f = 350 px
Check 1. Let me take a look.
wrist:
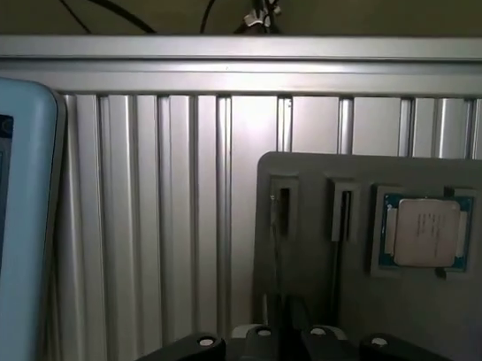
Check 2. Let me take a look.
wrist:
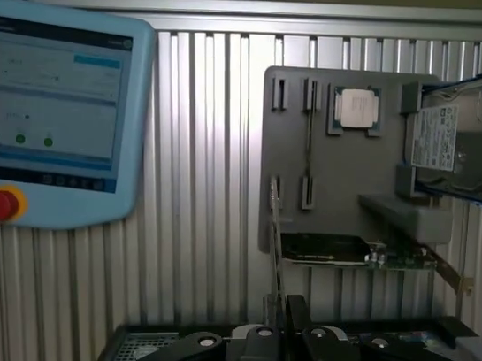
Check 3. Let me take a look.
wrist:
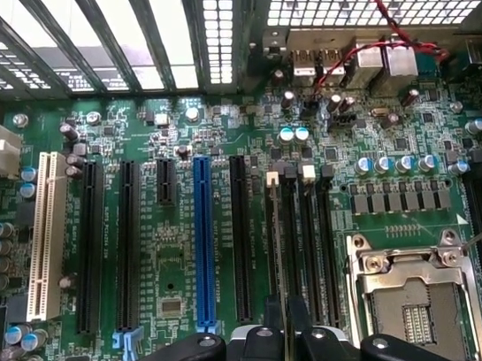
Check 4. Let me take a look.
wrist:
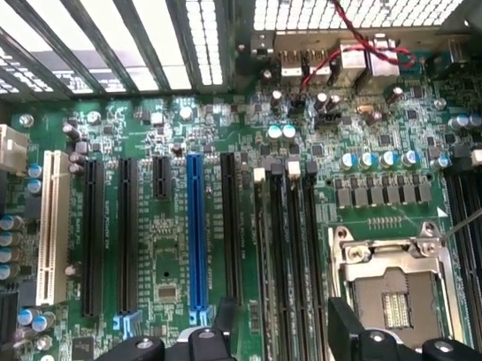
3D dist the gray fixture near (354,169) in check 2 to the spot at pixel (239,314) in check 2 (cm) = 21.9
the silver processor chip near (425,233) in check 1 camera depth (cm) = 20.5
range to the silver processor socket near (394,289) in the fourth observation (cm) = 20.4
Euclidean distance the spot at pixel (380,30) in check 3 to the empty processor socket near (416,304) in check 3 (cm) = 15.5
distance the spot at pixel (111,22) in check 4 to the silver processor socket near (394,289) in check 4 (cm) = 20.7
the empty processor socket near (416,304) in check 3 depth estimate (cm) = 19.0
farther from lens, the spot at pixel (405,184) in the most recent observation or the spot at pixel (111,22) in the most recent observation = spot at pixel (405,184) in the most recent observation
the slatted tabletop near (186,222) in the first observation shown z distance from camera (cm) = 23.5
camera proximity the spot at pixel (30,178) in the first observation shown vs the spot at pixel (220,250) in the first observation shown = spot at pixel (30,178) in the first observation shown
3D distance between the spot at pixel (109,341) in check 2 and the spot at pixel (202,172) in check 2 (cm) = 20.7
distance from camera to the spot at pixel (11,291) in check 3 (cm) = 18.7
